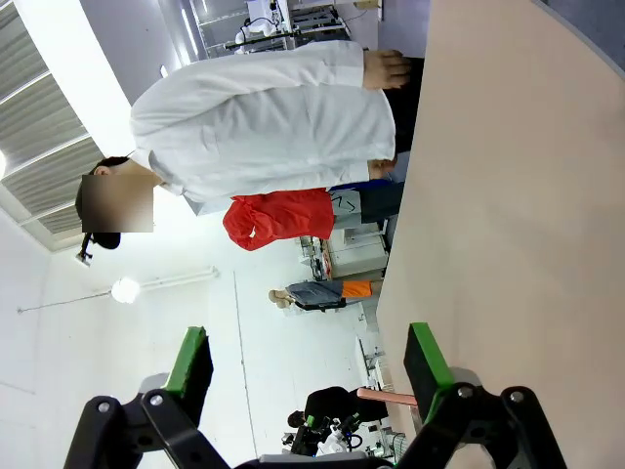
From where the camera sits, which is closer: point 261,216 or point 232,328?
point 261,216

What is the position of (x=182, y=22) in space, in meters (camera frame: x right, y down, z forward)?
(-2.166, -3.589, 4.776)

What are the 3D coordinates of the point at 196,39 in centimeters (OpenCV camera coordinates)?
(-210.4, -362.5, 542.2)

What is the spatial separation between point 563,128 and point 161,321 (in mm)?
5794

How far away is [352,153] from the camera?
3.013ft

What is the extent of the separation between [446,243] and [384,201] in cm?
203.3

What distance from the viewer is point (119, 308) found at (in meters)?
4.954

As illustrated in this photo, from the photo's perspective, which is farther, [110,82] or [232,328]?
[232,328]

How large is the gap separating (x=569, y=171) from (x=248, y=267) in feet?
19.614

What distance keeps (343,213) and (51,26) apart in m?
2.986

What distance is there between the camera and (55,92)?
2.837 meters

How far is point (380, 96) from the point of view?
833mm

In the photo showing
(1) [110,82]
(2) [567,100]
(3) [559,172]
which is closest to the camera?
(2) [567,100]

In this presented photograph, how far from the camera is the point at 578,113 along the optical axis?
0.184 metres

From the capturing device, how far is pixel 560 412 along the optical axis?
0.806 ft

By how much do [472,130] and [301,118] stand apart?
0.564 meters

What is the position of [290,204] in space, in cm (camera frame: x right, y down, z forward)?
(-17.4, -27.3, 267.0)

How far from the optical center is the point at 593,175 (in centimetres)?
18.5

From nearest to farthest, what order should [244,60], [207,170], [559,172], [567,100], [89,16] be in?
[567,100] < [559,172] < [244,60] < [207,170] < [89,16]

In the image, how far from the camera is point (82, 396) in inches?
157.13

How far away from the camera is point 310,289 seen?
5166mm

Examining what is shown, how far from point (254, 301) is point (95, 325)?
2650mm
